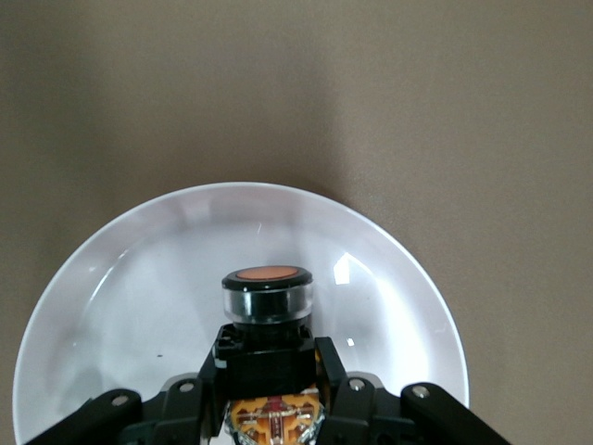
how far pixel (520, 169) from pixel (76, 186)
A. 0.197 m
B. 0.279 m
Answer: A
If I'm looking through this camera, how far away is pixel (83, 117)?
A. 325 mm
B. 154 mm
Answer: B
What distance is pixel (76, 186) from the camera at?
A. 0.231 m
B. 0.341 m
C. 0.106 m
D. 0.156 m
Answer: D
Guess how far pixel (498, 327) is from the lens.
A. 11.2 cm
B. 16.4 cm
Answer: B
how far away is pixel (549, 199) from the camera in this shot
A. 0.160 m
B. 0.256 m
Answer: A
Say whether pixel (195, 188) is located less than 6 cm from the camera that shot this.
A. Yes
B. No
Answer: B
